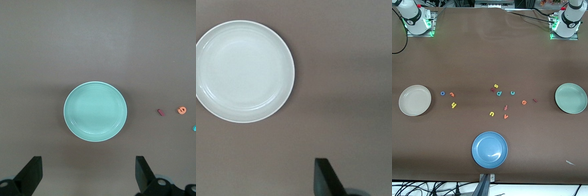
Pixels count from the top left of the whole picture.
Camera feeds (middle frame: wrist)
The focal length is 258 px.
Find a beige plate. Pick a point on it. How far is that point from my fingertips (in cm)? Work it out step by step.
Where the fingertips would meet: pixel (241, 163), depth ≈ 16.4 cm
Beige plate: pixel (242, 72), depth ≈ 50.3 cm
Ahead = object depth − fingertip depth = 50.3 − 16.4 = 33.9 cm
Right of the fingertips ≈ -1.9 cm
Down from the fingertips ≈ -5.6 cm
Straight-line distance = √(ahead² + right² + down²) = √(33.9² + (-1.9)² + (-5.6)²) = 34.4 cm
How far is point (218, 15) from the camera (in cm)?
48.3
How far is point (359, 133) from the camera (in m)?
0.523
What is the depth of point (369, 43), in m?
0.478
